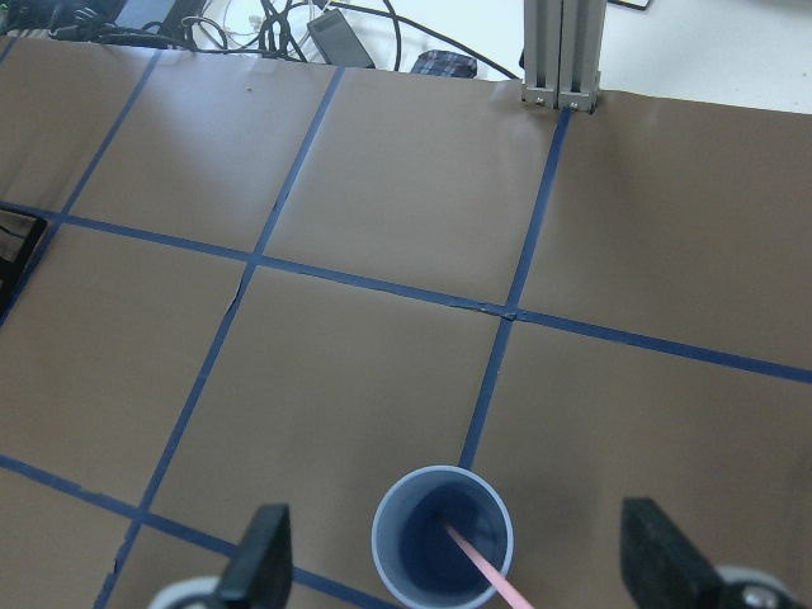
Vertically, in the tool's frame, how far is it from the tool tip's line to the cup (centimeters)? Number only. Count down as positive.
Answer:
+14.9
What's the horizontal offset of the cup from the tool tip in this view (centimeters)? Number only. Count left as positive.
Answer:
+0.4
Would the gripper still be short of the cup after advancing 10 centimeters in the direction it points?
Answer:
yes
